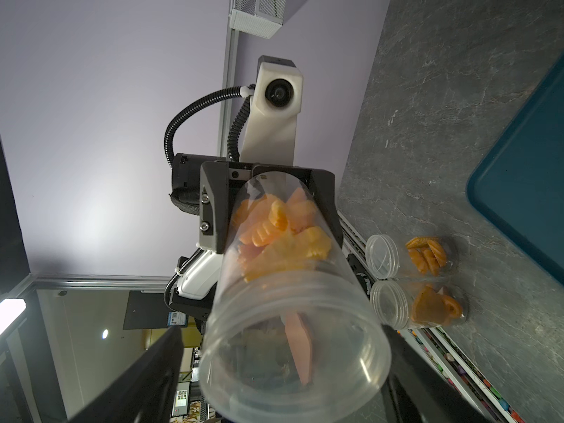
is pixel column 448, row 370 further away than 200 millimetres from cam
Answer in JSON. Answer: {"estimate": true}
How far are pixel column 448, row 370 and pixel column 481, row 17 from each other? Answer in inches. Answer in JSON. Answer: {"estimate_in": 20.4}
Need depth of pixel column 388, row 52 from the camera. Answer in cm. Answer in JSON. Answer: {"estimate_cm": 57.5}
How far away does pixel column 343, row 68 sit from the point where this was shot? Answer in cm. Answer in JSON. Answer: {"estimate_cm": 64.9}
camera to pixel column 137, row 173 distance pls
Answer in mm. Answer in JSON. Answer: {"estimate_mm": 665}
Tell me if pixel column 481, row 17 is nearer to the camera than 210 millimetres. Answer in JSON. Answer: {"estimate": false}
